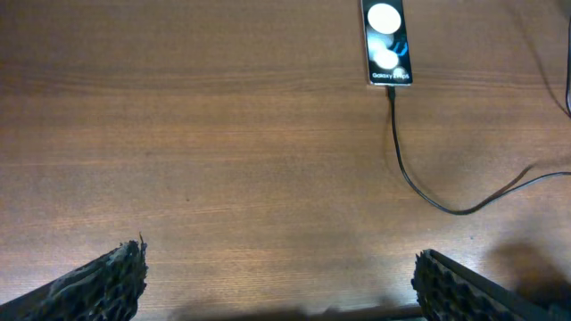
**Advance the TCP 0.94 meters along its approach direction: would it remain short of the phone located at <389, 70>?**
No

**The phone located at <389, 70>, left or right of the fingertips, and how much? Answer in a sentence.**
The horizontal offset in the image from the tool tip to the phone located at <389, 70> is 162 millimeters to the right.

